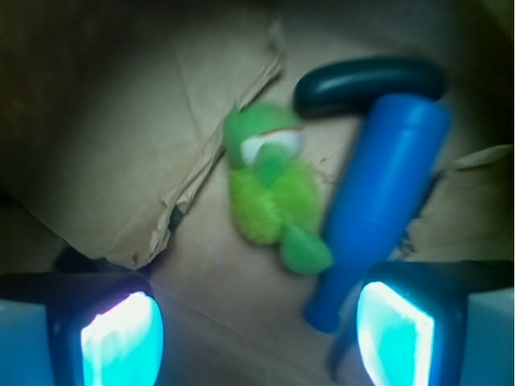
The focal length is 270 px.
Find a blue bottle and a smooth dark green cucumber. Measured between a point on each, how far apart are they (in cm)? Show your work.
Blue bottle: pixel (383, 186), depth ≈ 10.4 cm
Smooth dark green cucumber: pixel (344, 86), depth ≈ 11.8 cm
Difference across the image ≈ 4.7 cm
Depth difference = 11.8 - 10.4 = 1.4 cm
Distance = sqrt(difference across the image^2 + depth difference^2) = sqrt(4.7^2 + 1.4^2) = 4.9 cm
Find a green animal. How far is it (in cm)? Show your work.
Location: (276, 205)
Edges: (251, 105), (292, 270)
Size in the image = sqrt((292 - 251)^2 + (270 - 105)^2) = 170 px
Actual size ≈ 6.8 cm
Depth = focal length * actual size / size in the image = 270 * 6.8 / 170 = 10.8 cm
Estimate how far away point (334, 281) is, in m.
0.11
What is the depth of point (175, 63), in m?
0.14
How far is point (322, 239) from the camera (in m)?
0.12
